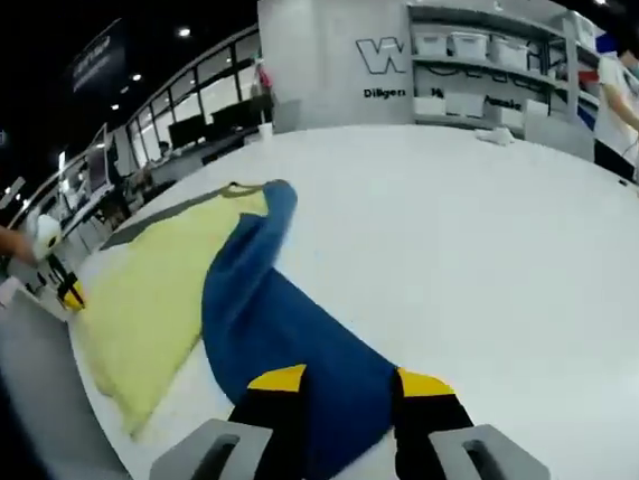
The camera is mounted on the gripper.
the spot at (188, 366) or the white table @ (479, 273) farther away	The white table @ (479, 273)
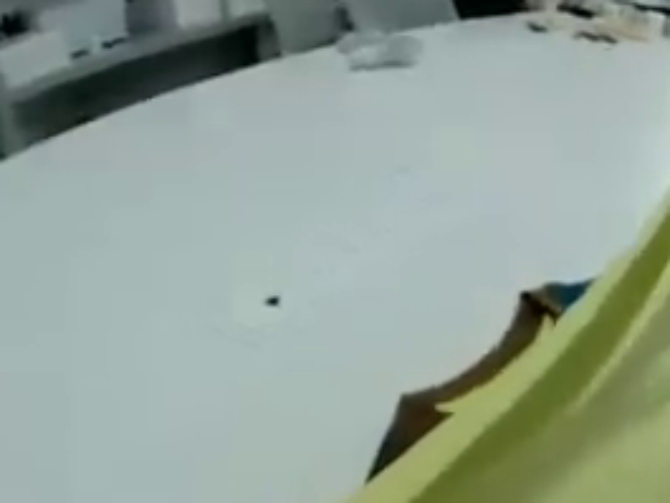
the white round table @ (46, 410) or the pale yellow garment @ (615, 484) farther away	The white round table
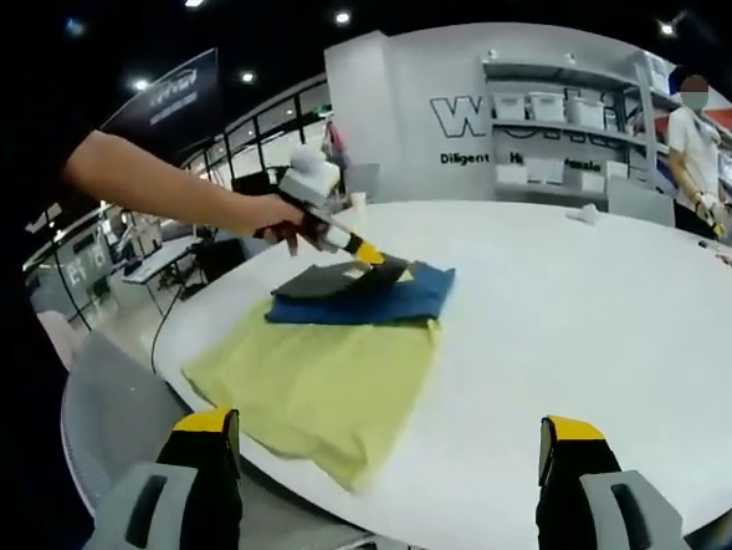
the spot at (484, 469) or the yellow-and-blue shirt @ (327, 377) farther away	The yellow-and-blue shirt @ (327, 377)
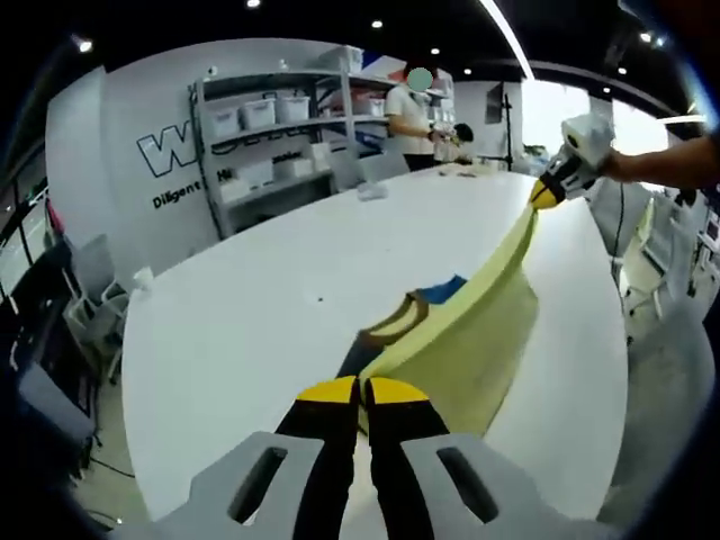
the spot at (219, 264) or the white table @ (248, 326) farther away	The spot at (219, 264)
